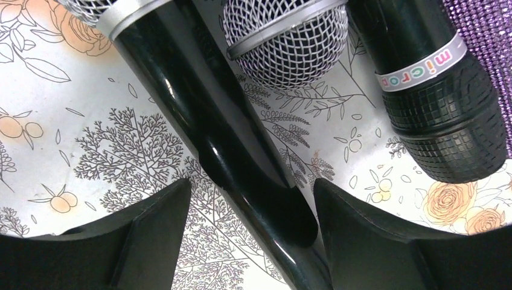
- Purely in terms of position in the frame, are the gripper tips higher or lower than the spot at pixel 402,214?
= Higher
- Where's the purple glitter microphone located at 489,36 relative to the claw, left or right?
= right
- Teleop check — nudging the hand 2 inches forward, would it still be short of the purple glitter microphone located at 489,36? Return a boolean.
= False
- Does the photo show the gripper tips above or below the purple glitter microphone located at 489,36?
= Below
